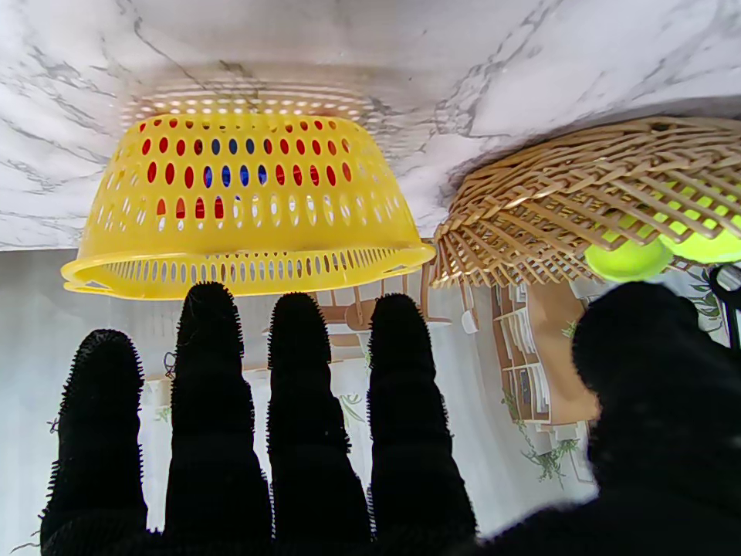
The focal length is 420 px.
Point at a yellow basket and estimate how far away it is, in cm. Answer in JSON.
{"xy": [251, 201], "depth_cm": 15.7}
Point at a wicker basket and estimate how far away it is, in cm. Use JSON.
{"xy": [539, 203], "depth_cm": 23.4}
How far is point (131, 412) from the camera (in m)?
0.104
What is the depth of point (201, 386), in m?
0.104
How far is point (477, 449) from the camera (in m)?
0.843
